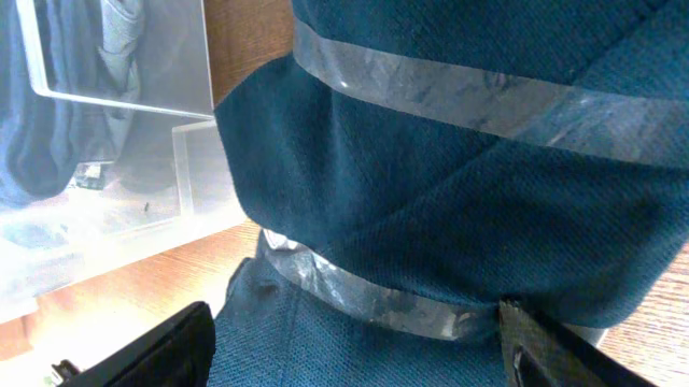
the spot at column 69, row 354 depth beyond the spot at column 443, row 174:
504 millimeters
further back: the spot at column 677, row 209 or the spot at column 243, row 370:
the spot at column 243, row 370
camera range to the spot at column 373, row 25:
81 millimeters
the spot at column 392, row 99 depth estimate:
83 millimeters
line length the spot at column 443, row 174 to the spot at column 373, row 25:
38 millimeters
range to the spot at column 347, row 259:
92 millimeters
